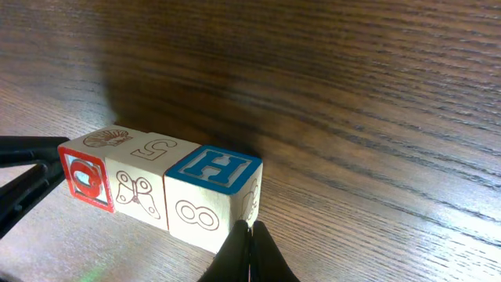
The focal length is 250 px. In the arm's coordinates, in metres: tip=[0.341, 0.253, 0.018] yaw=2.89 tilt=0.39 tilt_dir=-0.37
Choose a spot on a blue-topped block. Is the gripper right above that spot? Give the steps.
Blue-topped block: at (213, 182)
Where the gripper would land: (269, 196)
Offset right in the image ~ -0.015 m
Offset up in the image ~ 0.018 m
Image right, in the arm's axes = (cos(yaw), sin(yaw)) = (cos(2.89), sin(2.89)) = (-0.969, 0.249)
Image up, in the arm's axes = (-sin(yaw), cos(yaw)) = (-0.249, -0.969)
Move = offset right * image right + offset up * image up = -0.015 * (-0.969, 0.249) + 0.018 * (-0.249, -0.969) = (0.010, -0.021) m
New position = tip + move = (0.341, 0.253) + (0.010, -0.021) = (0.351, 0.232) m
Distance to move = sqrt(0.010**2 + (-0.021)**2) = 0.023 m
Lined up (within 0.02 m)? 0.023 >= 0.02, so no
